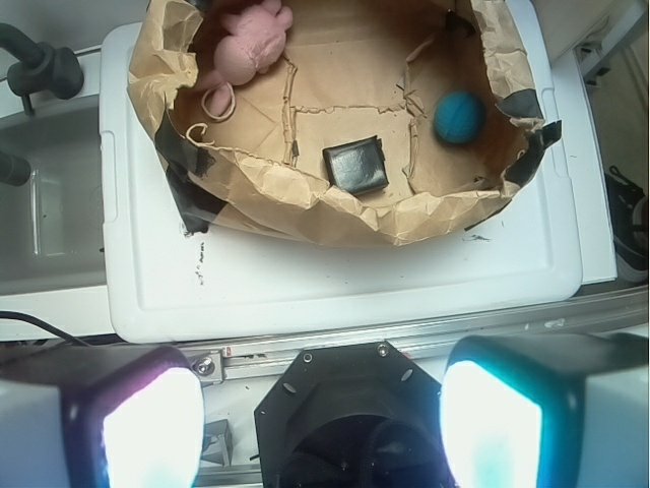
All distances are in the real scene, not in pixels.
the spot at [156, 337]–the spot at [168, 74] distance	207 millimetres
the spot at [368, 176]–the spot at [377, 83] distance	92 millimetres
the spot at [91, 82]–the spot at [112, 71] distance	23 millimetres
the spot at [91, 82] distance from lens	301 millimetres
